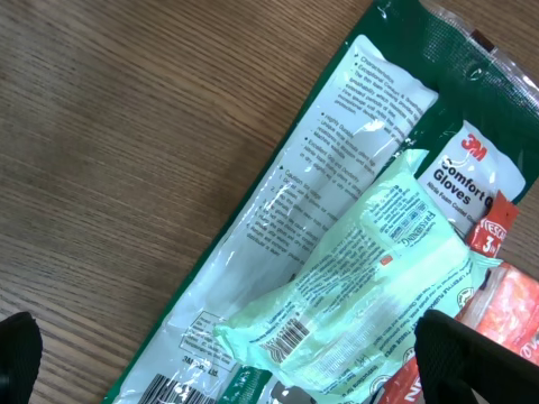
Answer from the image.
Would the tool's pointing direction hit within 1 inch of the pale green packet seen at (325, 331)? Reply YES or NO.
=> NO
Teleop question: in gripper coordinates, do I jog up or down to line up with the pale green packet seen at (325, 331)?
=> down
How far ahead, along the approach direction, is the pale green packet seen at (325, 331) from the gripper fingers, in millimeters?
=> 51
